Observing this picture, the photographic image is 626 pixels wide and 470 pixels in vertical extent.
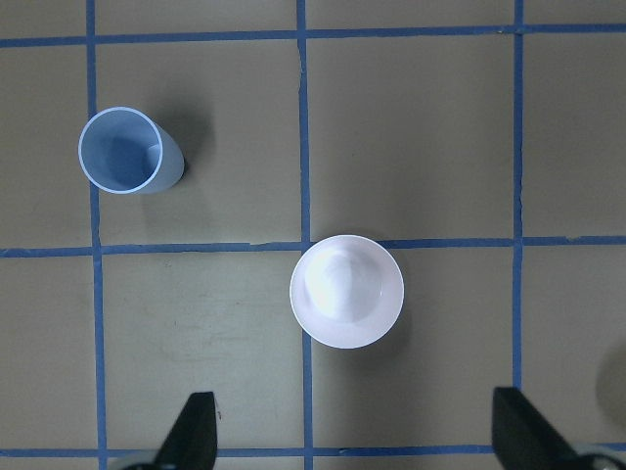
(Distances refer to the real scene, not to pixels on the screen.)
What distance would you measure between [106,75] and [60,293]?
25.2 cm

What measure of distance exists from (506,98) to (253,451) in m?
0.489

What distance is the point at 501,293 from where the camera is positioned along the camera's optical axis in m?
0.515

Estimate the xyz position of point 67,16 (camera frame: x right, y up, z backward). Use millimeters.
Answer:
(-280, 241, -504)

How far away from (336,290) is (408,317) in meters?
0.087

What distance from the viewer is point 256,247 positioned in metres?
0.519

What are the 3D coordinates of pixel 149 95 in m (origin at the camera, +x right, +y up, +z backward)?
(-0.192, 0.154, -0.511)

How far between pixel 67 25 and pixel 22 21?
0.051 m

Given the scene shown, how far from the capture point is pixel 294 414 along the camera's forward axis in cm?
52.6

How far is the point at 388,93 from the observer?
1.658 feet

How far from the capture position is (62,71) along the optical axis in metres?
0.509

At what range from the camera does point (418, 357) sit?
52.1 centimetres

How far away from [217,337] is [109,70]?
1.058 ft

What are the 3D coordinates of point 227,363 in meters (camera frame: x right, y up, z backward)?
(-0.107, -0.149, -0.525)

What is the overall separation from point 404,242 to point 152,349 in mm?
313

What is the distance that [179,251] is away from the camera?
1.709 ft

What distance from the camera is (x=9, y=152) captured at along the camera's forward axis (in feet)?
1.694

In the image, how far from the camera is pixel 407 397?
523 millimetres
